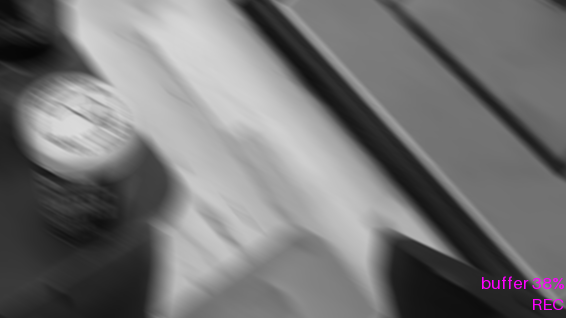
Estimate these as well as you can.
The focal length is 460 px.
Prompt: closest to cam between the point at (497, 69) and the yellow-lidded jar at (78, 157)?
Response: the yellow-lidded jar at (78, 157)

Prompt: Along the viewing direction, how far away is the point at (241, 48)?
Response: 15.9 in

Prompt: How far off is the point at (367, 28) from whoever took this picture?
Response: 74.2 in

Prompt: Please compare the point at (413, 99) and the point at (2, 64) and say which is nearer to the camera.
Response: the point at (2, 64)

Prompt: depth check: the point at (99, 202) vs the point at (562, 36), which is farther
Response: the point at (562, 36)

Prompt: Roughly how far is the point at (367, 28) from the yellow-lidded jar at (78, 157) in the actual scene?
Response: 71.6 in

